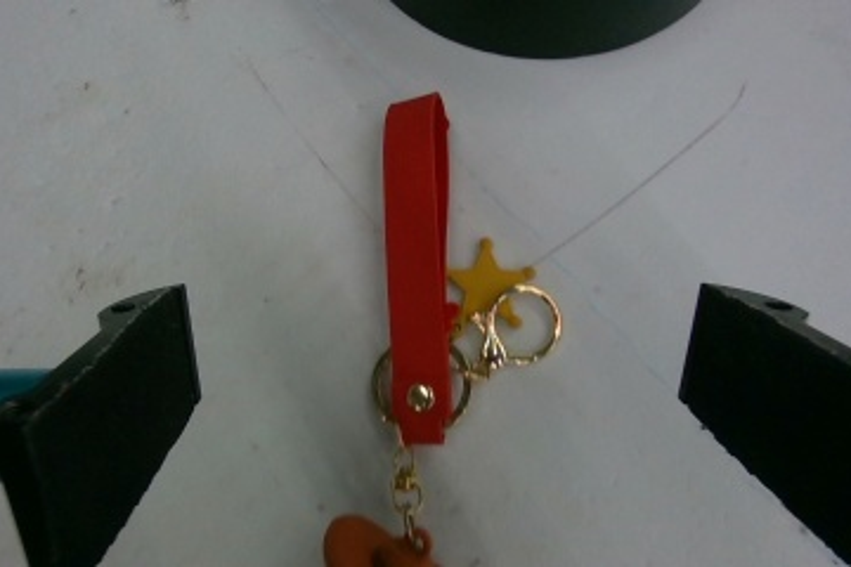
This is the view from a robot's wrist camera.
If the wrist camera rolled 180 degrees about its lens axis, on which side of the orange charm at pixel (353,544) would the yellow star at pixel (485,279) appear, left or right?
Left
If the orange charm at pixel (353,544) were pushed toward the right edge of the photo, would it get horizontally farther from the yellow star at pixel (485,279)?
No
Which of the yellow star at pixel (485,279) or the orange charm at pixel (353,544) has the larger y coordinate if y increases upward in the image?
The yellow star
